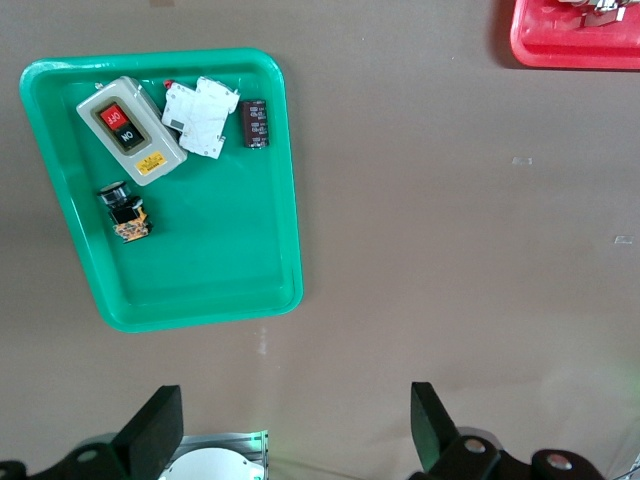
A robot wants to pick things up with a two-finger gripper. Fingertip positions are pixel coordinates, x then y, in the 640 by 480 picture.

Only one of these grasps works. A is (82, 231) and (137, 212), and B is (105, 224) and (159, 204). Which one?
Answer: B

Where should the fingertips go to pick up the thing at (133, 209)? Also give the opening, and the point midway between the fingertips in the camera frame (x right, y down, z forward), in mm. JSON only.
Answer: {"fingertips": [[106, 215], [153, 200]], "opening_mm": 60, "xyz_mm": [-233, -44, 464]}

